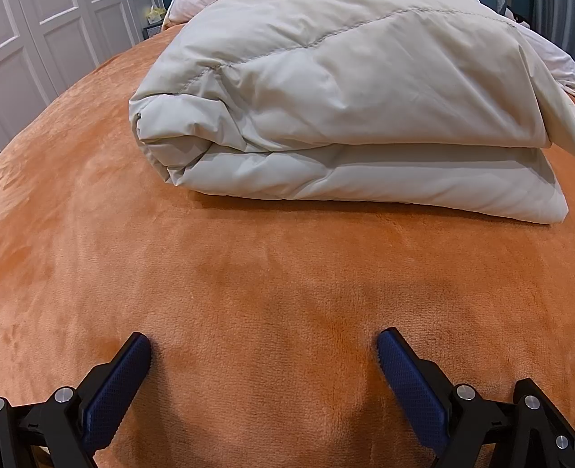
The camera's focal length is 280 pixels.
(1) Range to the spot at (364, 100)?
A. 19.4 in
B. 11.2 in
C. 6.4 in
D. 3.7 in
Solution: D.
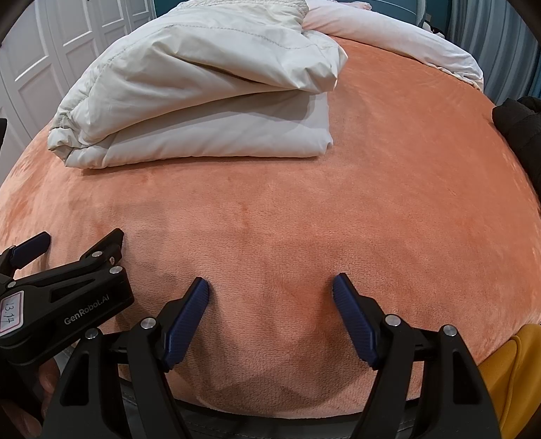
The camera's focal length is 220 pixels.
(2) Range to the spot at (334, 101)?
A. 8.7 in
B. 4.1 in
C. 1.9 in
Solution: A.
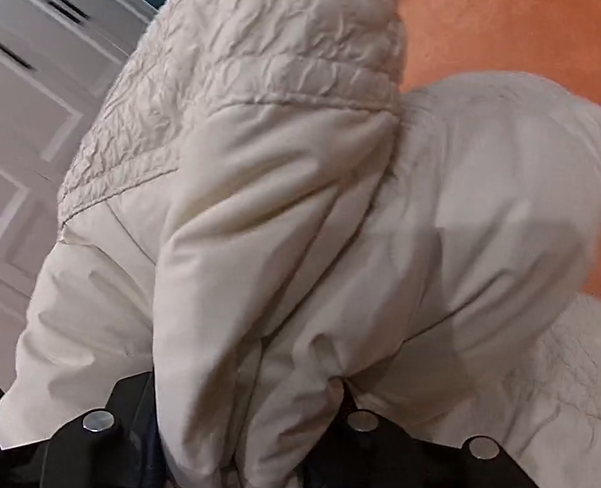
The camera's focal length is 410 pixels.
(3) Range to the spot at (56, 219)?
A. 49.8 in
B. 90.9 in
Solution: A.
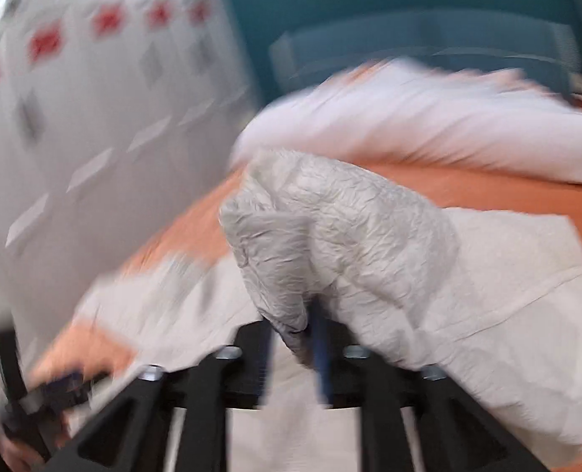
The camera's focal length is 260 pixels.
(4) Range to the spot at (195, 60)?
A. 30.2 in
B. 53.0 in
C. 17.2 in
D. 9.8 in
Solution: B.
